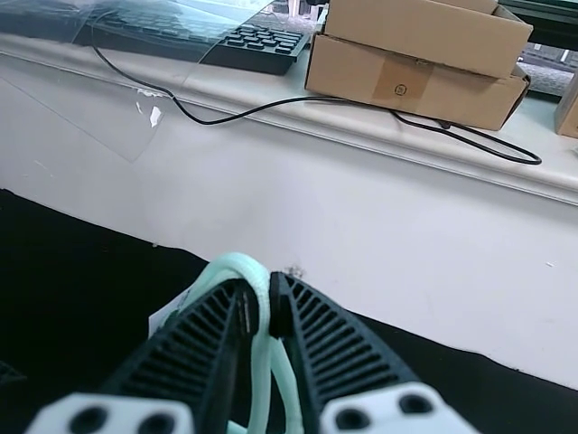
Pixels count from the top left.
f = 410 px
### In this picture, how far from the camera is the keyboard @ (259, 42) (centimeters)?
44.8

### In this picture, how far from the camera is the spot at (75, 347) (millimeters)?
458

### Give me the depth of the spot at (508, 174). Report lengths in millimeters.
352

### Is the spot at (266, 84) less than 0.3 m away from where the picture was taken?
Nope.

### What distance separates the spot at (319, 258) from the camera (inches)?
20.0

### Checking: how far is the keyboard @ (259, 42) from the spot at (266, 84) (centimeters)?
7.0

